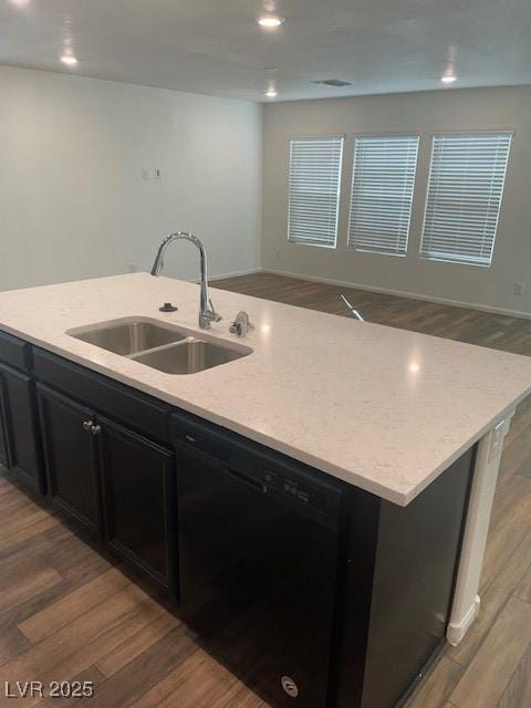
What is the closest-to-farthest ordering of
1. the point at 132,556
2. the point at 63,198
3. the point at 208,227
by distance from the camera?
the point at 132,556, the point at 63,198, the point at 208,227

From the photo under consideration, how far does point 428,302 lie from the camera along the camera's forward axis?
6738mm

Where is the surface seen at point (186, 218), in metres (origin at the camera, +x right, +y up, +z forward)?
(-1.06, 1.81, 7.21)

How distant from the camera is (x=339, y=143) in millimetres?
7195

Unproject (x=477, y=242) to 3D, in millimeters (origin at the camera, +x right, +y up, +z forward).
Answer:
(2465, 1293, 6270)

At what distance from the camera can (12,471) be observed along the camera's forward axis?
2.56 metres

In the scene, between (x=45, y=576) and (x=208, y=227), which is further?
(x=208, y=227)

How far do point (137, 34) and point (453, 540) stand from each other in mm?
3755

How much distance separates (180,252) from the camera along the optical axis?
724cm

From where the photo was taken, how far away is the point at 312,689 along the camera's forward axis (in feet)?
4.64

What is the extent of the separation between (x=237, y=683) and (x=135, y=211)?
19.2 feet

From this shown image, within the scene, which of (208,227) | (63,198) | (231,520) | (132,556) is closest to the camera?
(231,520)

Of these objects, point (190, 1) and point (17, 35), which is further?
point (17, 35)

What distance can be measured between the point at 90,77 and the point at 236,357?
5.03m

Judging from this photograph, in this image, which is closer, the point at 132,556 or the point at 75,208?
the point at 132,556

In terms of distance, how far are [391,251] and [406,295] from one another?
2.01ft

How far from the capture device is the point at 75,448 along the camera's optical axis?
2.08 meters

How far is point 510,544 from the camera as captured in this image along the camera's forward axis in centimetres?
238

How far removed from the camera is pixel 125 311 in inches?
97.0

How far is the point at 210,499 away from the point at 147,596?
0.72 metres

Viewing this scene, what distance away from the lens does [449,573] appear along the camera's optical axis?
1.71 m

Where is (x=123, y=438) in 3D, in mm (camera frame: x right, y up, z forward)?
(-478, -285, 1813)

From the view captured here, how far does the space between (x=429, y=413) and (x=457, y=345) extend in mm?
692
